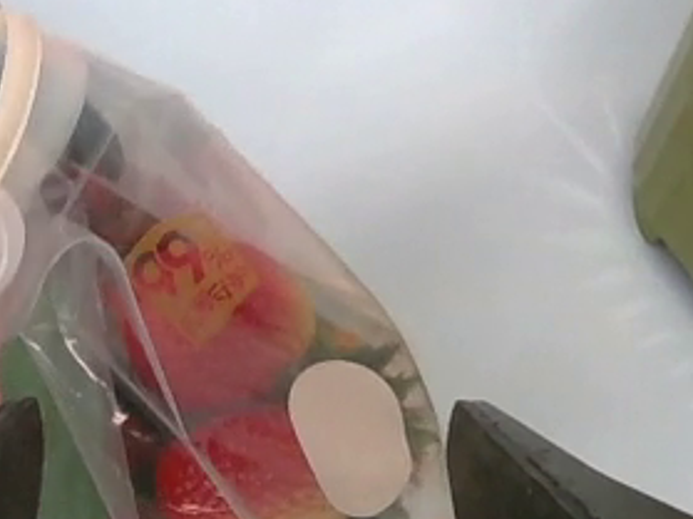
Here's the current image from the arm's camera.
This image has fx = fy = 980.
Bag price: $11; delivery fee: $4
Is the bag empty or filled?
Filled
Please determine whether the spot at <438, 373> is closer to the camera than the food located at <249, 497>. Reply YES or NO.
NO
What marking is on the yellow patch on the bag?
It has large red digits that look like 99.
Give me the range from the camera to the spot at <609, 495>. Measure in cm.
~10.7 cm
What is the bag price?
$11
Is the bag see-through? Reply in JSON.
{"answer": "yes"}
